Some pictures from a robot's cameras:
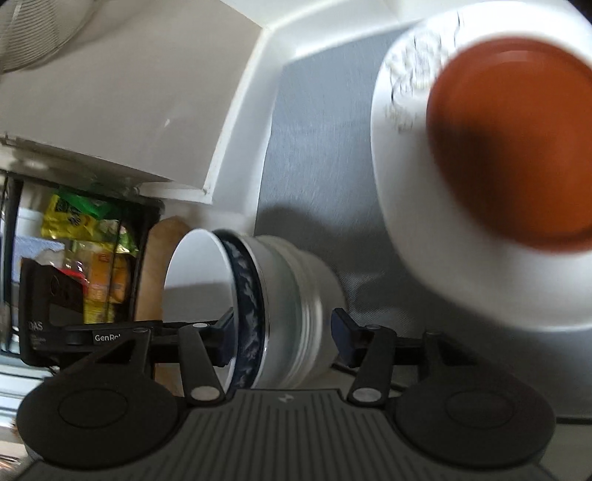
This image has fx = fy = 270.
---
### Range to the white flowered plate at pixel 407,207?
~0.175 m

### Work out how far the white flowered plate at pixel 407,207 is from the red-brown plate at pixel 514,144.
~0.090 m

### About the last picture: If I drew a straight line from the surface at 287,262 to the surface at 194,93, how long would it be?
~0.217 m

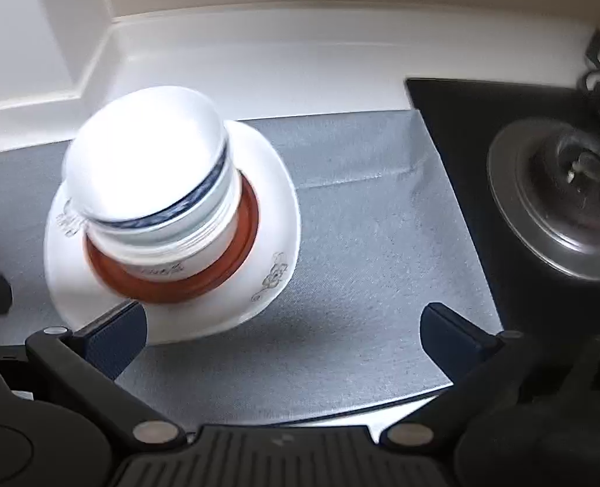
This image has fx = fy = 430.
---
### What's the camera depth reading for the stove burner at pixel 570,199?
~0.348 m

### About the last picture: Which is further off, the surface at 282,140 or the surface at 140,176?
The surface at 282,140

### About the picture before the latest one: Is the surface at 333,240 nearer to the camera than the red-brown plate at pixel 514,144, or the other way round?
The red-brown plate at pixel 514,144

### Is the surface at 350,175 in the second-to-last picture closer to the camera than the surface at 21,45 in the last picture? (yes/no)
Yes

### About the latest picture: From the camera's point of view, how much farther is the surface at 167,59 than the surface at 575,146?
~0.113 m

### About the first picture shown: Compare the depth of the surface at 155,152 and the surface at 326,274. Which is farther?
The surface at 155,152

